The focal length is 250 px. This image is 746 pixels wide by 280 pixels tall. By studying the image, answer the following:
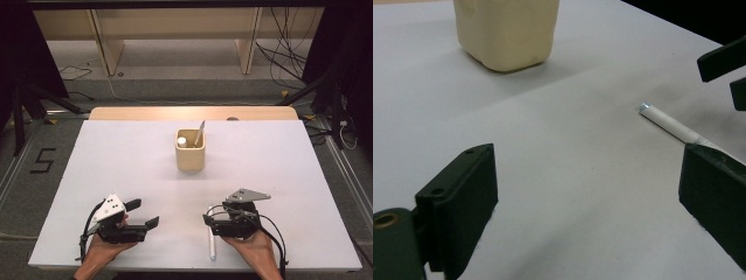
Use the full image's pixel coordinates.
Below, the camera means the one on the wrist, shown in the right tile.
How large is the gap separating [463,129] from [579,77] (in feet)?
0.48

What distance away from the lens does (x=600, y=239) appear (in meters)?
0.15

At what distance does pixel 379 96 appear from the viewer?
0.21 metres

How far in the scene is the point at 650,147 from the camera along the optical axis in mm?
218

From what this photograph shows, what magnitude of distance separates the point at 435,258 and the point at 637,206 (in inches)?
5.26

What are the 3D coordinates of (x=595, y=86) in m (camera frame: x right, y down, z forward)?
(0.039, -0.059, 0.279)

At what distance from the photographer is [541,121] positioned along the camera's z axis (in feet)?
0.72

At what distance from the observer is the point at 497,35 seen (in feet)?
0.75

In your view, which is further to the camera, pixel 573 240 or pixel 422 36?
pixel 422 36

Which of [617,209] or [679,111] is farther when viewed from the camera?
[679,111]

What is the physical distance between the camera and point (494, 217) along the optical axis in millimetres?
148

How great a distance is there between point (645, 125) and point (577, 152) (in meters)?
0.08

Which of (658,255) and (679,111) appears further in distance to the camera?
(679,111)

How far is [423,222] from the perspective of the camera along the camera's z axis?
2.64 inches

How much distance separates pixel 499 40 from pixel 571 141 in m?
0.11

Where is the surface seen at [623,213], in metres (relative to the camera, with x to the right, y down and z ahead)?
(0.042, 0.048, 0.165)

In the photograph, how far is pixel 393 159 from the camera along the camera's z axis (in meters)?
0.17
